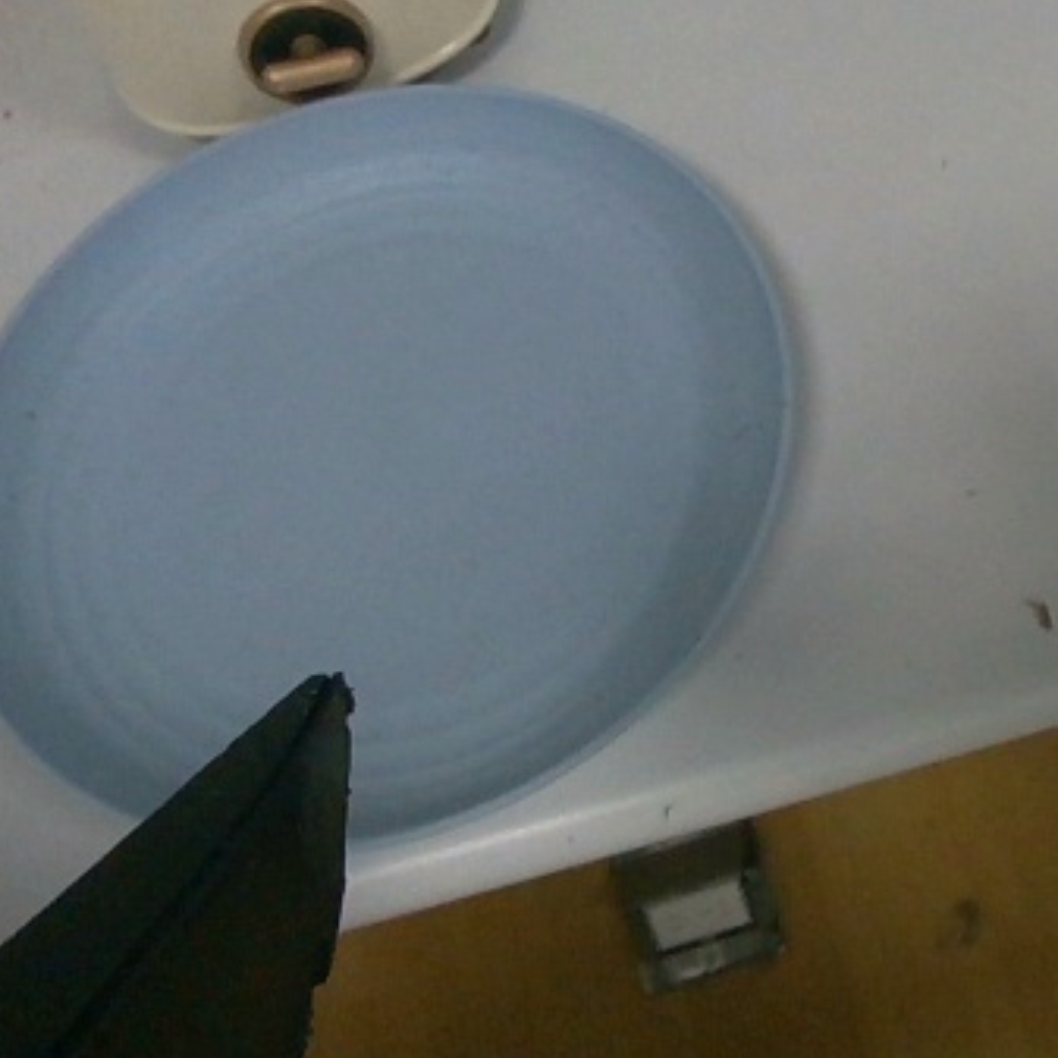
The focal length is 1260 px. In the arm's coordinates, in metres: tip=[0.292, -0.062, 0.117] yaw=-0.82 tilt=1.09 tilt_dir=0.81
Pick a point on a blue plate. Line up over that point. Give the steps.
Blue plate: pixel (403, 400)
Going straight down, the gripper lands at: (831, 1002)
Error right in the image ≈ -0.115 m
Error up in the image ≈ 0.154 m
Image right, in the arm's axes = (cos(yaw), sin(yaw)) = (cos(-0.82), sin(-0.82)) = (0.682, -0.731)
Image up, in the arm's axes = (-sin(yaw), cos(yaw)) = (0.731, 0.682)
Move = error right × image right + error up × image up = -0.115 × (0.682, -0.731) + 0.154 × (0.731, 0.682) = (0.034, 0.189) m
New position = tip + move = (0.292, -0.062) + (0.034, 0.189) = (0.326, 0.127) m
Distance to move = √(0.034² + 0.189²) = 0.192 m
Lined up before the move (within 0.02 m)? 0.192 ≥ 0.02, so no
